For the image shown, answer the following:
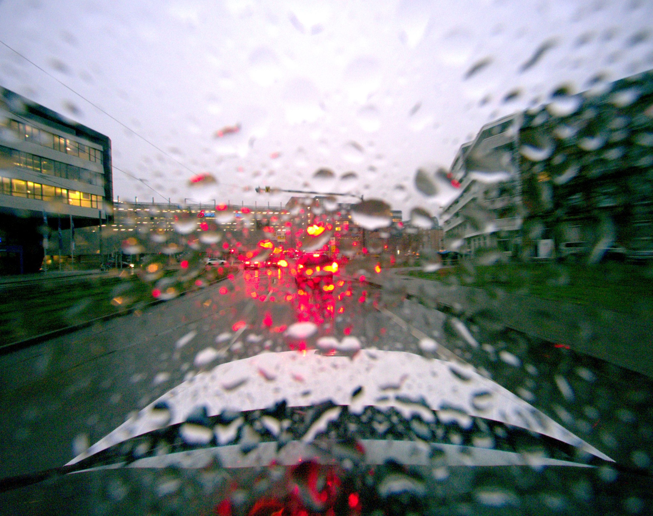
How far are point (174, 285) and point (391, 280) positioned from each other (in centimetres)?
1183

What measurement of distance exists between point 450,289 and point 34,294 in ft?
62.3

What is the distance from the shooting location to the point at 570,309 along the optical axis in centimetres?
552

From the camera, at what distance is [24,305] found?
8.15 m

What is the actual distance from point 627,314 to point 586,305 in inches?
30.5

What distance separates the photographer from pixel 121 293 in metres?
10.5

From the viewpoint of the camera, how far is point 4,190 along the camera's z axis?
97.9 ft

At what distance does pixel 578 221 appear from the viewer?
90.1 feet

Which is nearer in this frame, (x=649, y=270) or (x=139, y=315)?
(x=139, y=315)

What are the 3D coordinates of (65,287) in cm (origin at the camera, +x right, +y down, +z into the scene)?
(-1609, 182, 1481)

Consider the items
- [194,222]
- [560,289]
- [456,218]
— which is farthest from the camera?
[456,218]

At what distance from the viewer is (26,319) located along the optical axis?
237 inches

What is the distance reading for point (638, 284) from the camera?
809 centimetres

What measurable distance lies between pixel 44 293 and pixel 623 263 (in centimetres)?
3208

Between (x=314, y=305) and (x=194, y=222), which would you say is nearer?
(x=314, y=305)

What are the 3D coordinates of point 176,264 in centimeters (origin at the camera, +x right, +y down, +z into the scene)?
(-4987, 263, 7882)

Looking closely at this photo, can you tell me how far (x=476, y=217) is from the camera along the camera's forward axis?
131ft

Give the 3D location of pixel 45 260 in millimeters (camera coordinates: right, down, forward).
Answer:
(-29196, 422, 24974)

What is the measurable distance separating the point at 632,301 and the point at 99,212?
56267 millimetres

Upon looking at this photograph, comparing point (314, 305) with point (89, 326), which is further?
point (314, 305)

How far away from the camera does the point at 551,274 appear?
12034 mm

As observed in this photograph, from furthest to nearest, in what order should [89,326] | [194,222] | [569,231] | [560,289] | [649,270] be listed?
[569,231] → [194,222] → [649,270] → [560,289] → [89,326]

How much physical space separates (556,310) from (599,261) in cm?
1907
